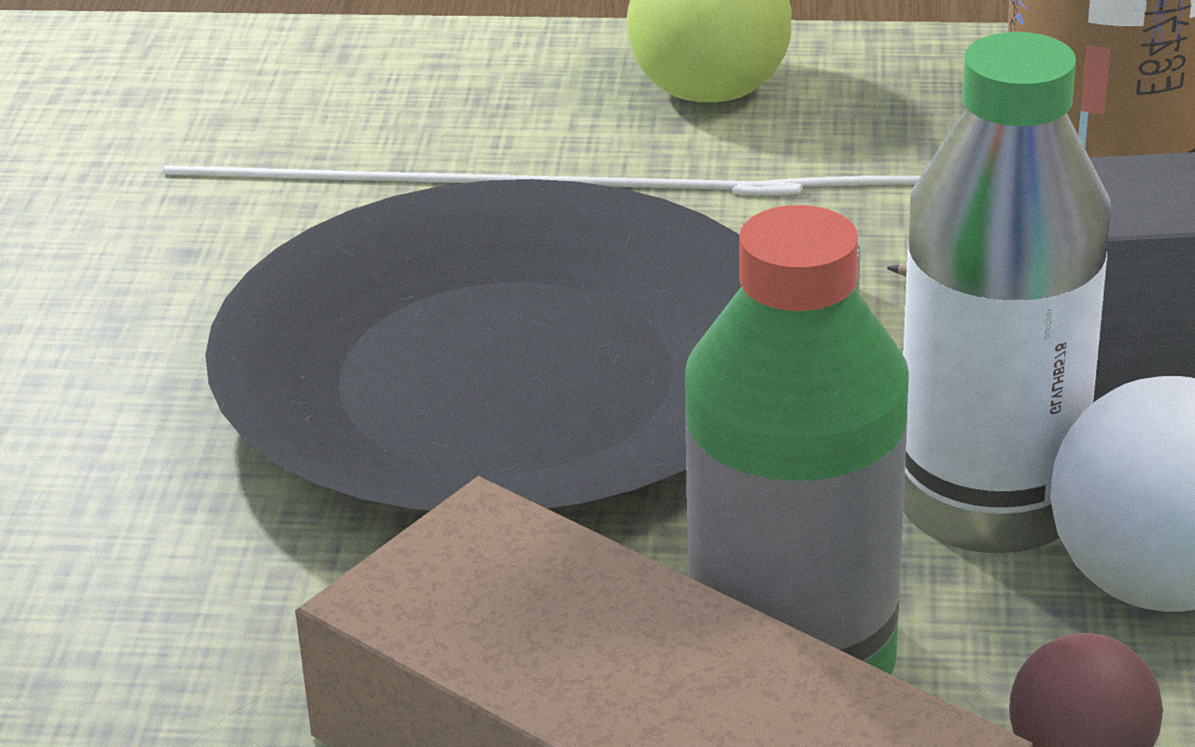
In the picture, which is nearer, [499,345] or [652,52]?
[499,345]

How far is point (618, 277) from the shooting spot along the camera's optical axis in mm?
886

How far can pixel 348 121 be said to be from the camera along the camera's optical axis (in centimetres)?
99.7

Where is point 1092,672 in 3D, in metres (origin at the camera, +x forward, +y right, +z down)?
(0.667, 0.127, 0.077)

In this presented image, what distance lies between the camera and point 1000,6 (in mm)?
2657

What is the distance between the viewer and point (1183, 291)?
30.81 inches

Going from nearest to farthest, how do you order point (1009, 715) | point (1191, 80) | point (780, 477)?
point (780, 477)
point (1009, 715)
point (1191, 80)

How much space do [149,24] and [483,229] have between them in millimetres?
240

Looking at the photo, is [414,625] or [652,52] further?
[652,52]

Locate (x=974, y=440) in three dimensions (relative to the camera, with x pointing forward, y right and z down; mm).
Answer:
(747, 109, 19)

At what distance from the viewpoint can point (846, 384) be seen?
65.9 cm

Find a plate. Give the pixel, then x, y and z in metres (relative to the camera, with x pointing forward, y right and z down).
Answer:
(476, 342), at (0.863, -0.040, -0.010)

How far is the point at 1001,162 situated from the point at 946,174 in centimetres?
1.8

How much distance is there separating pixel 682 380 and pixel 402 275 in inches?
4.47

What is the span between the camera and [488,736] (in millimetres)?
655

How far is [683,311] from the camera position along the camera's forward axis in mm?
866

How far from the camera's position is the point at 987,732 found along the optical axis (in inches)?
25.13

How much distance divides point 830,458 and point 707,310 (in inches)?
8.05
